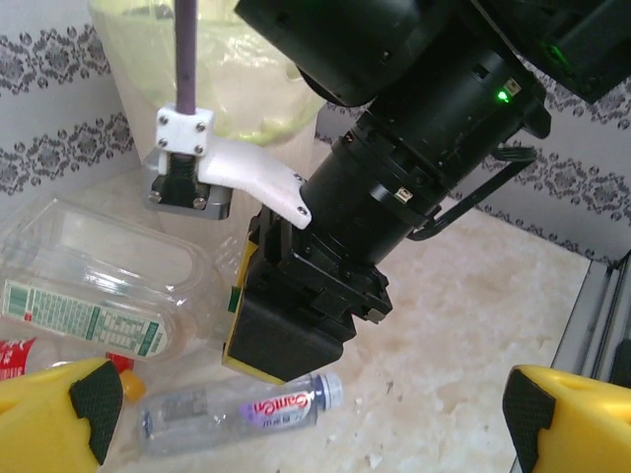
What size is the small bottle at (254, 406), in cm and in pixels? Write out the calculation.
Physical size ≈ 19.3 cm
Edge pixels: (138, 429), (342, 389)
Apparent size = √((342 - 138)² + (429 - 389)²) = 208 px
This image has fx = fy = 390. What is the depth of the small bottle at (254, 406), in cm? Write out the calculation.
Depth = focal length · physical size / apparent size = 390 · 19.3 / 208 = 36.2 cm
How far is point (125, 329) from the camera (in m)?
0.191
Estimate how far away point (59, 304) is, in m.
0.180
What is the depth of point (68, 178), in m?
0.620
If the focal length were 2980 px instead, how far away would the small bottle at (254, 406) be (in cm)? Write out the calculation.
Depth = focal length · physical size / apparent size = 2980 · 19.3 / 208 = 276.5 cm
